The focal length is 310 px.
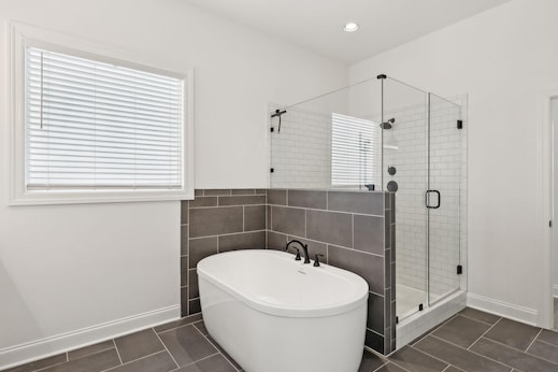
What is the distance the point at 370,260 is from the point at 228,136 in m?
1.78

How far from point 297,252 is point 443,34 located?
2.64 meters

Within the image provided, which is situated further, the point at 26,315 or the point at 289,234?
the point at 289,234

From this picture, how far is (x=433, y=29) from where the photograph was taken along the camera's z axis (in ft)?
10.1

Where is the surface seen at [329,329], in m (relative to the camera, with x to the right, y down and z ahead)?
(0.28, 0.79, 1.64)

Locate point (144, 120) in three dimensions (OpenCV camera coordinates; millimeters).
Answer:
(-1108, -538, 2680)

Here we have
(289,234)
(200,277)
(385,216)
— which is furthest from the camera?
(289,234)

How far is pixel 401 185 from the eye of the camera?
254cm

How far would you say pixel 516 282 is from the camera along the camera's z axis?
99.6 inches

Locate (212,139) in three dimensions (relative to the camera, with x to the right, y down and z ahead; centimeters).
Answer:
(-61, -44, 297)

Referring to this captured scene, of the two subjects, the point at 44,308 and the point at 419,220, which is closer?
the point at 44,308

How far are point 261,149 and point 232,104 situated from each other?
1.75 feet

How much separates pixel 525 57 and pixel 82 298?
4.04 m

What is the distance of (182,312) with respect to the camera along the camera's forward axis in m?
2.80

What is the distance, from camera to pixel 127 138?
2.60m

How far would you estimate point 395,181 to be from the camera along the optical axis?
2.47 m

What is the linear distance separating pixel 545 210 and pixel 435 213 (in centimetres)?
83

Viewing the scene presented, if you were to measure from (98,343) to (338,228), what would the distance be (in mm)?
2026

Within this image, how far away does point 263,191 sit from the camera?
10.9 feet

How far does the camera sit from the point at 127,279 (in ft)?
8.38

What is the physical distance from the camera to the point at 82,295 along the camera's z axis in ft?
7.80

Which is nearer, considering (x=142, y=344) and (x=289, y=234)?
(x=142, y=344)

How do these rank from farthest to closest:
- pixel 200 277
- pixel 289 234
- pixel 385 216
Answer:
pixel 289 234 > pixel 200 277 > pixel 385 216
